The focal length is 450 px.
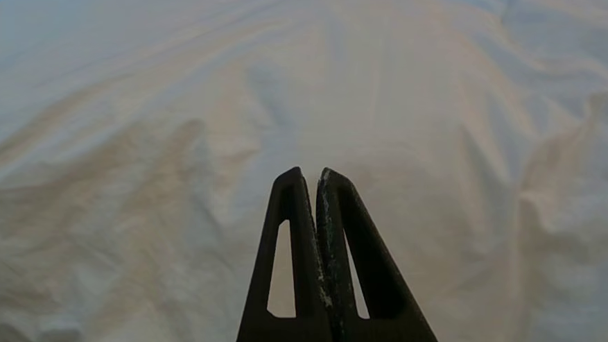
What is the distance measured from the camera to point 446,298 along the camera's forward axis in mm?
337

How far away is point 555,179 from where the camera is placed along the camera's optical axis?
0.341m

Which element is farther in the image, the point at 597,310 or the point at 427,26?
the point at 427,26

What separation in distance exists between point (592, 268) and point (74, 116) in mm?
419

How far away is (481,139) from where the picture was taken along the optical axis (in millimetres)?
340

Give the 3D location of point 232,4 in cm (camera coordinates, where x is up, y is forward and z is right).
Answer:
(19.1, 52.5, -8.3)

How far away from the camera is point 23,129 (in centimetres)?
36.0

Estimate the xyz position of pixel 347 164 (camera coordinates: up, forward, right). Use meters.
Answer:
(0.004, 0.332, 0.032)

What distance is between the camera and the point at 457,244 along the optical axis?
13.08 inches

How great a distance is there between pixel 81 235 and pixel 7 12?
1.031 feet

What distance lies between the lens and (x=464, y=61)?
39.8 centimetres

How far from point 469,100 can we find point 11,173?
37.0cm

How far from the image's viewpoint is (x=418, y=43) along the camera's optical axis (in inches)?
16.33

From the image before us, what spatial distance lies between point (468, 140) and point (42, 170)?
333 millimetres

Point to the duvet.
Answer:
(184,124)

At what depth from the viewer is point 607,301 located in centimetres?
32.0
